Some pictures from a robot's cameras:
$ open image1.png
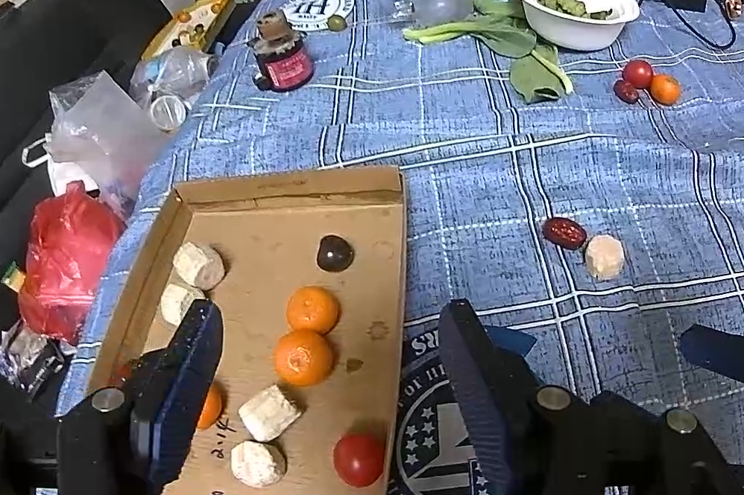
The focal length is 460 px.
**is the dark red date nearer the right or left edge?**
right

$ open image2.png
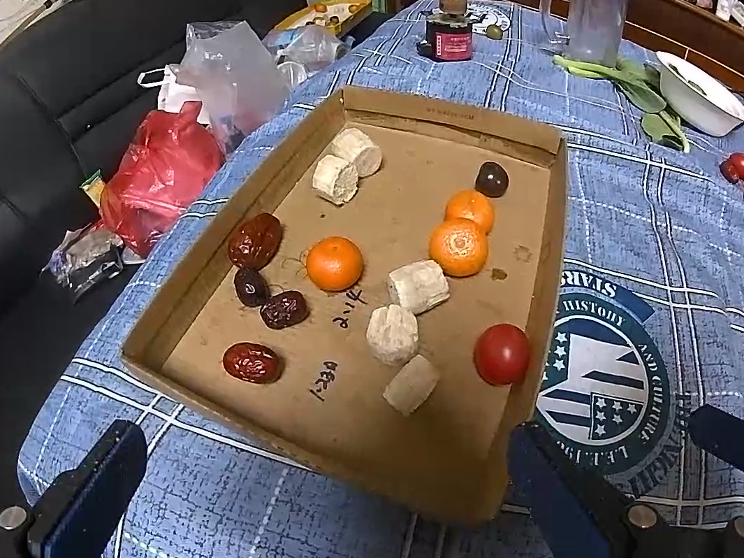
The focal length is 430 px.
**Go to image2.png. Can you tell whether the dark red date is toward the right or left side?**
left

